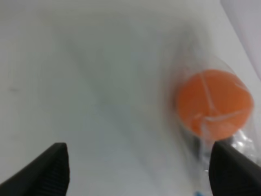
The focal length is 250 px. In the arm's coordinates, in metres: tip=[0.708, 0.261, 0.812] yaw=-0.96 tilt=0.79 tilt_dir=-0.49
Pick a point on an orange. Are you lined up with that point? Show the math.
Orange: at (213, 102)
Where the gripper would land if lowered vertically: (76, 138)
Offset right in the picture ~ 0.126 m
Offset up in the picture ~ 0.018 m
Picture right, in the arm's axes = (cos(yaw), sin(yaw)) = (cos(-0.96), sin(-0.96)) = (0.574, -0.819)
Picture up, in the arm's axes = (-sin(yaw), cos(yaw)) = (0.819, 0.574)
Move = offset right * picture right + offset up * picture up = 0.126 * (0.574, -0.819) + 0.018 * (0.819, 0.574) = (0.087, -0.093) m
Goal = tip + move = (0.708, 0.261) + (0.087, -0.093) = (0.795, 0.168) m
Length of the move = sqrt(0.087**2 + (-0.093)**2) = 0.127 m
Lined up (within 0.02 m)? 0.127 >= 0.02, so no
